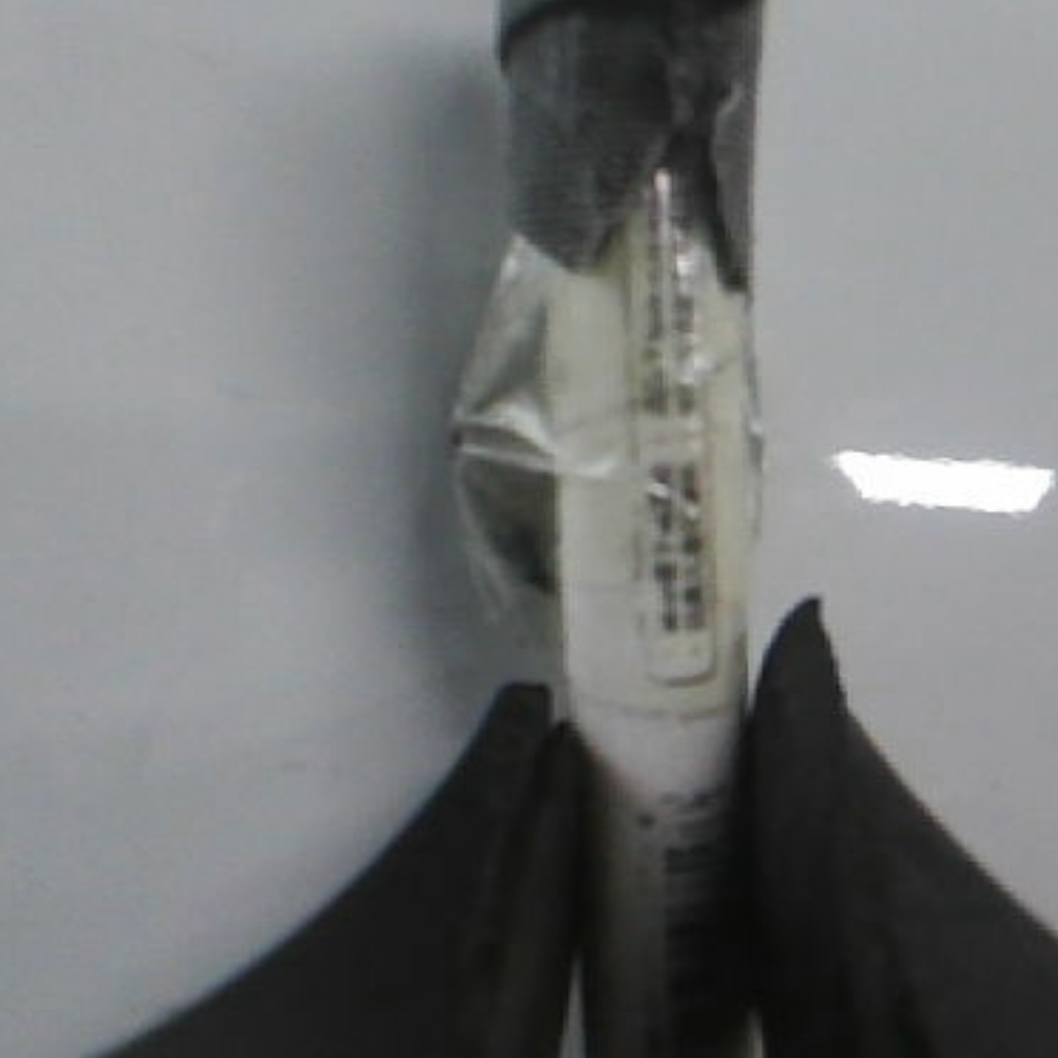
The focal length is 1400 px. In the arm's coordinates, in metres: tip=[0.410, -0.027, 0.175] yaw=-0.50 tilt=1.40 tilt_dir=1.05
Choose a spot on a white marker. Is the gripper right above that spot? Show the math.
White marker: at (658, 567)
Going straight down, the gripper lands at: (668, 875)
Offset right in the picture ≈ -0.005 m
Offset up in the picture ≈ -0.001 m
Picture right, in the arm's axes = (cos(yaw), sin(yaw)) = (cos(-0.50), sin(-0.50)) = (0.878, -0.479)
Picture up, in the arm's axes = (-sin(yaw), cos(yaw)) = (0.479, 0.878)
Move = offset right · picture right + offset up · picture up = -0.005 · (0.878, -0.479) + (-0.001) · (0.479, 0.878) = (-0.005, 0.002) m
Target = tip + move = (0.410, -0.027) + (-0.005, 0.002) = (0.405, -0.025) m
Distance to move = √((-0.005)² + 0.002²) = 0.005 m
Lined up (within 0.02 m)? 0.005 < 0.02, so yes
